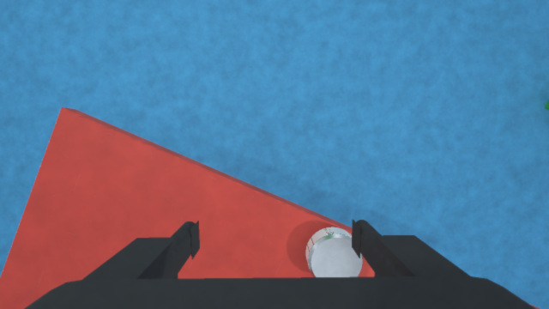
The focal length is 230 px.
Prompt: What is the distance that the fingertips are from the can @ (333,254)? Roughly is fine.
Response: 228 millimeters.

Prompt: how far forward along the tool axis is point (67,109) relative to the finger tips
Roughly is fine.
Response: 221 millimeters.

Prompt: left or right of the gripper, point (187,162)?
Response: Left.

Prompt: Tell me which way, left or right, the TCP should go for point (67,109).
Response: Left.

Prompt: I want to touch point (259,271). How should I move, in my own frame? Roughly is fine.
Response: Left: 26 millimeters, down: 160 millimeters, forward: 213 millimeters.

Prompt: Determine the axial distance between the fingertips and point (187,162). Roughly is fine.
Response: 216 millimeters.

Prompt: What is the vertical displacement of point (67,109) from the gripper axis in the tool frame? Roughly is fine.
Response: Up: 107 millimeters.

